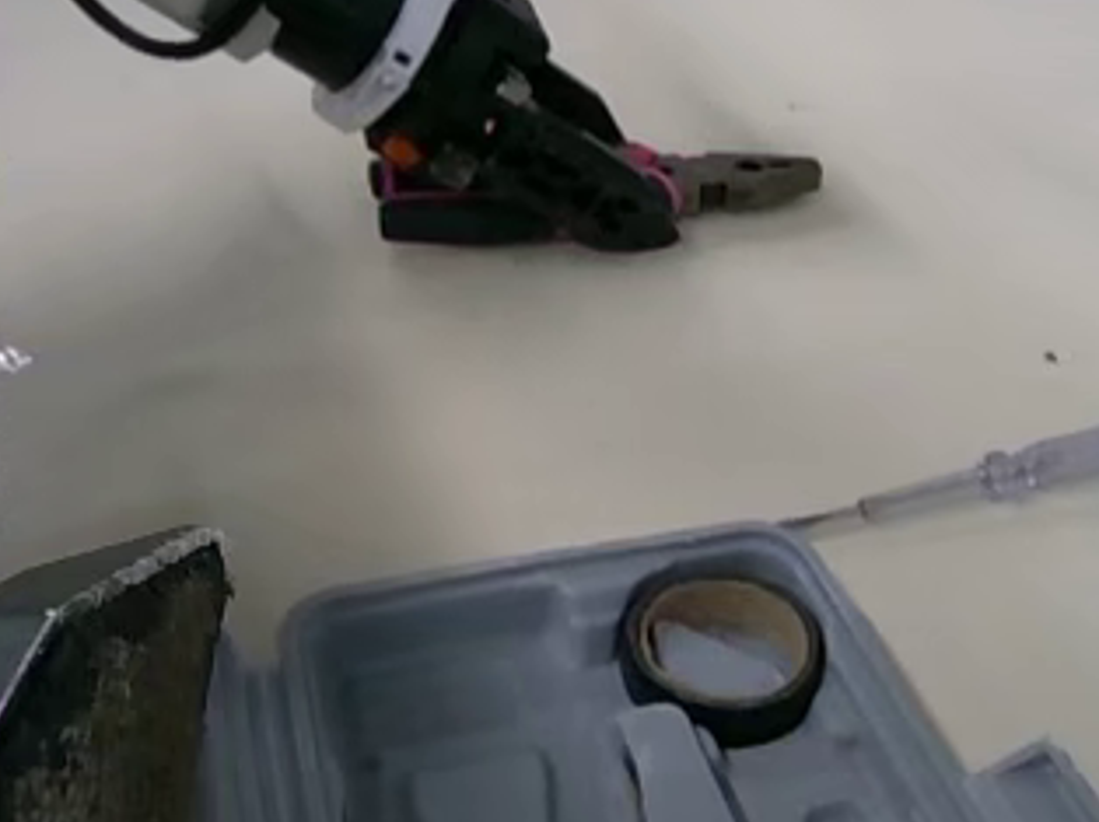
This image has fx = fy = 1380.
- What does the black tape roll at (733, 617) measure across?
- 1.7 inches.
